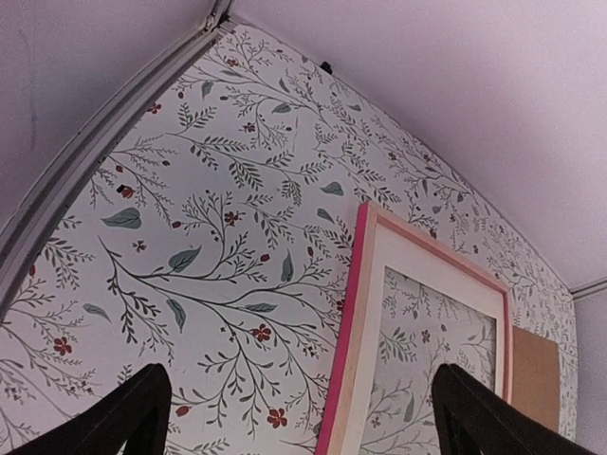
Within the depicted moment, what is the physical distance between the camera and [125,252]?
0.232m

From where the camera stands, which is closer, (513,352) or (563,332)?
(513,352)

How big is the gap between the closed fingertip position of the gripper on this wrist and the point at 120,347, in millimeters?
177

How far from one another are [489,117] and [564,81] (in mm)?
150

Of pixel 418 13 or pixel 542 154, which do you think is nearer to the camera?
pixel 418 13

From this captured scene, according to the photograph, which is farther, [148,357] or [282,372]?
[282,372]

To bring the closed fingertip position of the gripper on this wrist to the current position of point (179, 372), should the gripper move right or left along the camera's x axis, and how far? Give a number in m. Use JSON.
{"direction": "left", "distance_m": 0.093}

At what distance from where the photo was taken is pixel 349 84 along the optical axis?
0.501 meters

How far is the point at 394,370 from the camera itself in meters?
0.313

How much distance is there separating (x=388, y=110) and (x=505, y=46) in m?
0.225

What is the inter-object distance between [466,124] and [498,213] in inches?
8.62

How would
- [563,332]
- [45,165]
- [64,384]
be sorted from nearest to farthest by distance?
[64,384] < [45,165] < [563,332]

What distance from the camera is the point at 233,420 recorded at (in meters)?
0.221

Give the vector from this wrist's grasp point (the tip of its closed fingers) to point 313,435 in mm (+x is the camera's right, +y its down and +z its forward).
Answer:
(11, 136, 150)

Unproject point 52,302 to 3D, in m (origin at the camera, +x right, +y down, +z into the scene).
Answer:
(-0.185, 0.059, 0.187)

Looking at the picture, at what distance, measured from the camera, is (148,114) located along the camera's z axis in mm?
287

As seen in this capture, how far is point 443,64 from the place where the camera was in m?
0.422

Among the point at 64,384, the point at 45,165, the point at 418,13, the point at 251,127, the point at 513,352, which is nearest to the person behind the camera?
the point at 64,384

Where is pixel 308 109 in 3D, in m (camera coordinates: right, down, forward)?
(0.010, -0.148, 0.405)

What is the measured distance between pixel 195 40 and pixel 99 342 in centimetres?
38.6

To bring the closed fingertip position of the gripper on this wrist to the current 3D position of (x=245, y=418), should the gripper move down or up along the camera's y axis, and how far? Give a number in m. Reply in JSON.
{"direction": "down", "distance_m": 0.105}

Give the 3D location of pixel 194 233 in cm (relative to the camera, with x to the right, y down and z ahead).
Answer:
(-9.1, 0.9, 26.8)

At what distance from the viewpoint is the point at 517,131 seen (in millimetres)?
461

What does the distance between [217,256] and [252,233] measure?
4.1 cm

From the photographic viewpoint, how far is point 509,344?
16.62 inches

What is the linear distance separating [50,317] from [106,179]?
124mm

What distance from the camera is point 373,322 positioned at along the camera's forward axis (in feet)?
1.062
